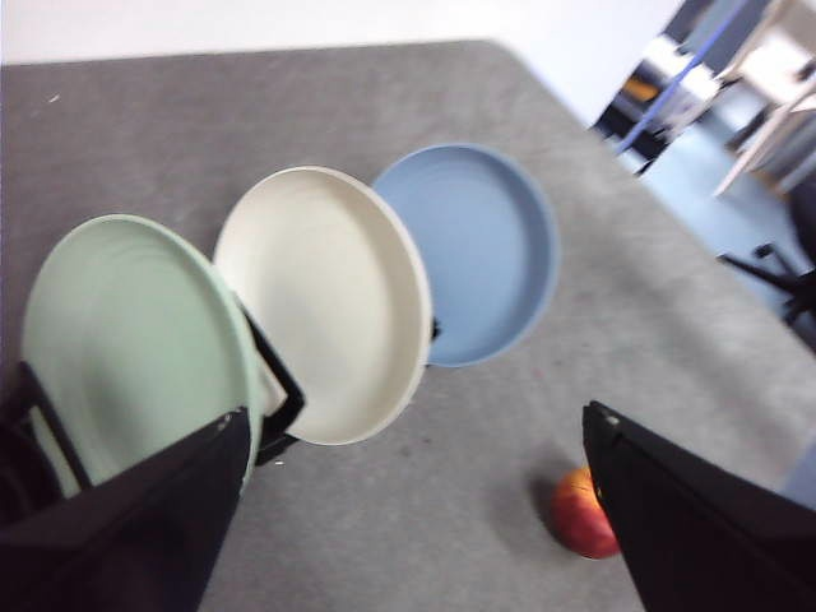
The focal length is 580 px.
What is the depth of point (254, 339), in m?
0.431
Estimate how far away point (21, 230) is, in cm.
48.8
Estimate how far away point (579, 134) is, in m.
0.942
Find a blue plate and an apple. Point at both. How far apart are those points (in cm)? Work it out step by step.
Blue plate: at (480, 222), depth: about 52.4 cm
Apple: at (582, 525), depth: about 48.0 cm
Difference across the image: about 26.9 cm
Depth difference = 52.4 - 48.0 = 4.4 cm
Total distance = sqrt(difference across the image^2 + depth difference^2) = sqrt(26.9^2 + 4.4^2) = 27.3 cm
